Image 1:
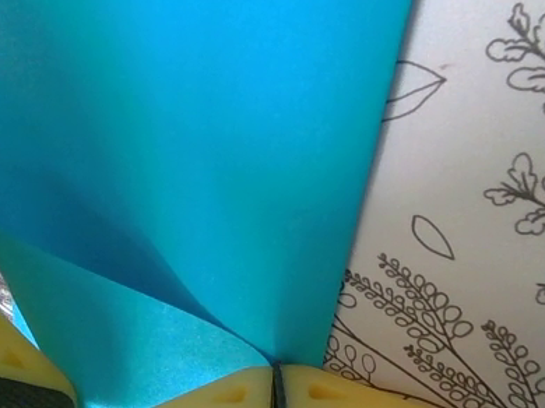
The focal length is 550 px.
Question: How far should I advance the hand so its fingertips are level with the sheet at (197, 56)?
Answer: 1.4 centimeters

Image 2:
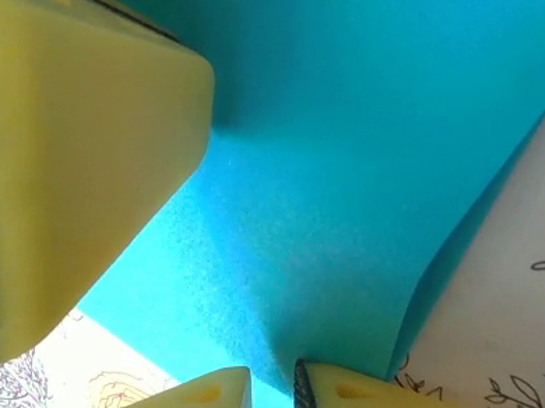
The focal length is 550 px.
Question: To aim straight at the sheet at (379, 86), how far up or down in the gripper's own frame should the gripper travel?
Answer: up: 5.4 centimeters

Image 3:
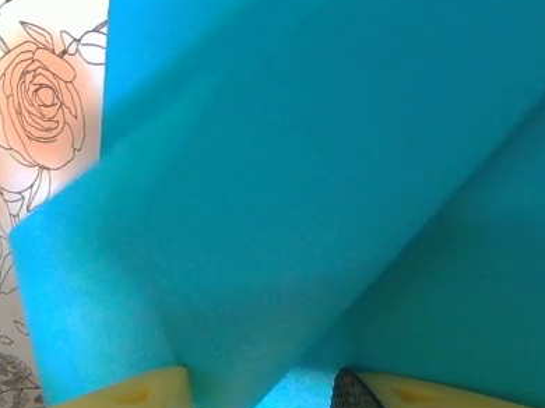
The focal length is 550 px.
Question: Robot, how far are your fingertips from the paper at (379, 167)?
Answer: 4.5 centimeters

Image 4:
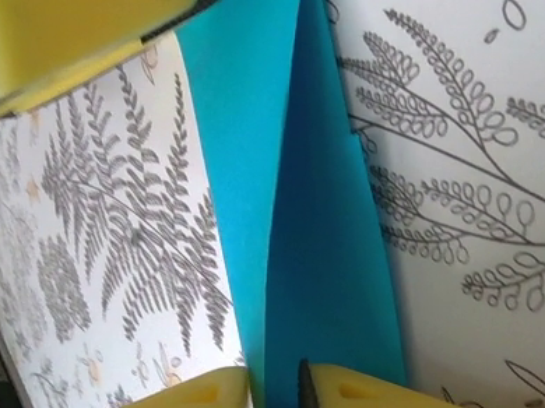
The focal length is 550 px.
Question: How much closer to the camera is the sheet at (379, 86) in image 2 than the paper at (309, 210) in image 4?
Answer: 2.8 centimeters

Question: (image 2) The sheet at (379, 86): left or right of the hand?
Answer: right

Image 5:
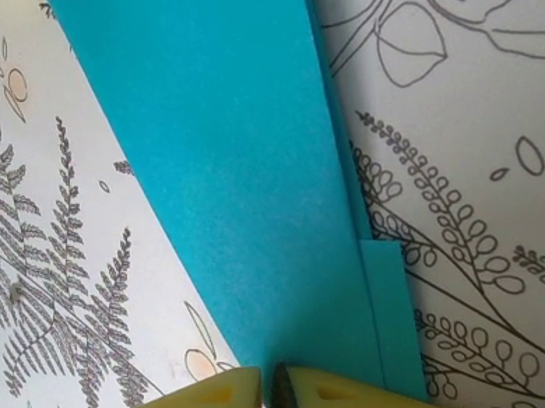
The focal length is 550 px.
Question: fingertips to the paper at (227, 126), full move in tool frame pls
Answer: left: 0.8 centimeters, then up: 4.4 centimeters, then forward: 0.9 centimeters

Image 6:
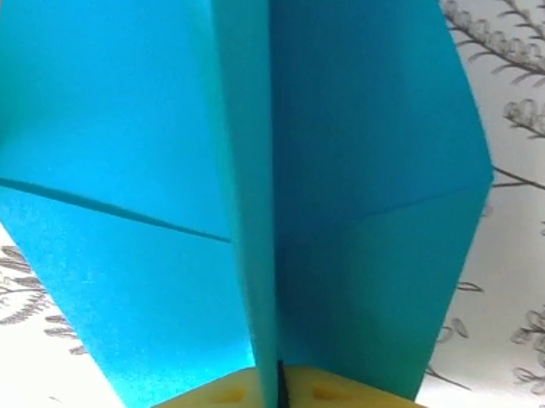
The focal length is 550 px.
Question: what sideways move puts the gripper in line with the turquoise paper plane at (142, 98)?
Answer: left: 2.3 centimeters

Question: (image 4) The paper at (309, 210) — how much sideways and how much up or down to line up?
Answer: right: 0.6 centimeters, then up: 2.6 centimeters

